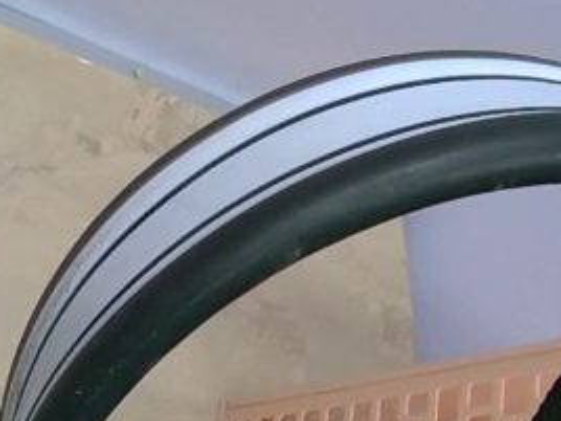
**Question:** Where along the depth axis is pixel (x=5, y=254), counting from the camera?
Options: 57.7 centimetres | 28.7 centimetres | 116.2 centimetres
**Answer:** 57.7 centimetres

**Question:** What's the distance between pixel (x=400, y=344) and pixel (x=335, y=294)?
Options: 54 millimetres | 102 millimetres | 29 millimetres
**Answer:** 102 millimetres

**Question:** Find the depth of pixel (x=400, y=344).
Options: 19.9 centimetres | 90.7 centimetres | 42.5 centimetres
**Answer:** 90.7 centimetres

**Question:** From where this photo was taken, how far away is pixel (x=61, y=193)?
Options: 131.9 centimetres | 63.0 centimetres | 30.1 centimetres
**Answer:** 63.0 centimetres

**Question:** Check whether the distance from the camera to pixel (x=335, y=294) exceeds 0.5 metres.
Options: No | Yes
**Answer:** Yes

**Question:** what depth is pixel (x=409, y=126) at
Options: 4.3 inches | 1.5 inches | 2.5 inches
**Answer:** 4.3 inches

